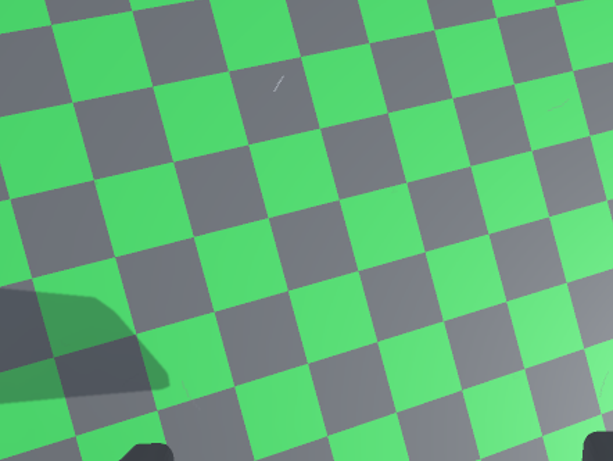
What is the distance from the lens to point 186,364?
157 mm

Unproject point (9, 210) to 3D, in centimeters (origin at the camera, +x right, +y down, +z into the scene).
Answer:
(-5.2, -0.3, 15.3)

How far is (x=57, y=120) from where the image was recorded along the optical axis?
0.16 metres

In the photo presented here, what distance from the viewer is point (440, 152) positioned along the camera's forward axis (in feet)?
0.56

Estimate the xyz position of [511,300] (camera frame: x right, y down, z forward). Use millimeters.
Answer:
(42, 15, 171)

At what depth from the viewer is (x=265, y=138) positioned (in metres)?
0.16

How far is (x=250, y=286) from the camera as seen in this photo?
0.16 metres

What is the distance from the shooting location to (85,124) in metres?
0.16

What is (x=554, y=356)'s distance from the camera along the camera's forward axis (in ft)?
0.56

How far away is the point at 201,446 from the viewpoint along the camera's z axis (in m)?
0.16

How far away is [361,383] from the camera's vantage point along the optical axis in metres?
0.16

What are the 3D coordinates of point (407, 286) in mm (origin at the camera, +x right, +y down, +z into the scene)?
(20, 11, 167)
